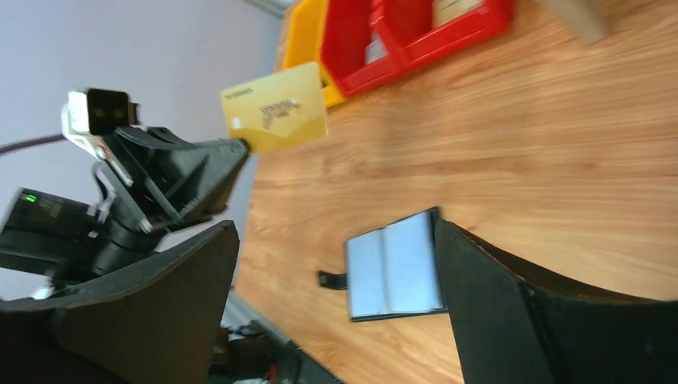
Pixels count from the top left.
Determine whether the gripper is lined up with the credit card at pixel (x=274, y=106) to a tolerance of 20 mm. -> no
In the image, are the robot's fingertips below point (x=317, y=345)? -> no
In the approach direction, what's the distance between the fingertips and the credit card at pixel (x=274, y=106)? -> 4.9 in
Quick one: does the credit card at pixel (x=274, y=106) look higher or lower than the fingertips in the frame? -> higher
